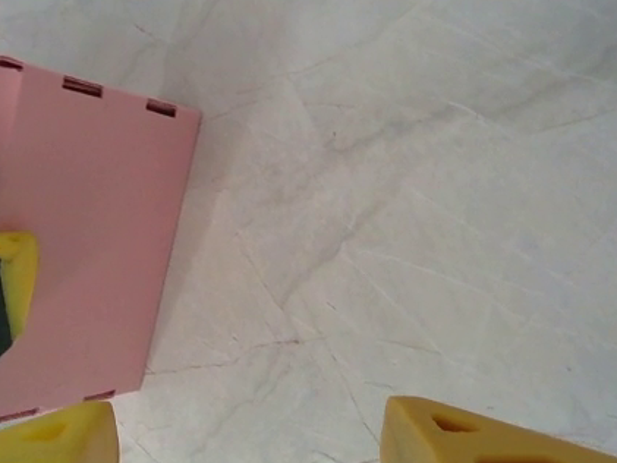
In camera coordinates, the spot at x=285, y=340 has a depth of 9.9 inches.
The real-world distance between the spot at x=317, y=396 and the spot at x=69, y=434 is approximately 6.8 inches.
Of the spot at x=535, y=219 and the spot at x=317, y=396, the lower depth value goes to the spot at x=535, y=219.
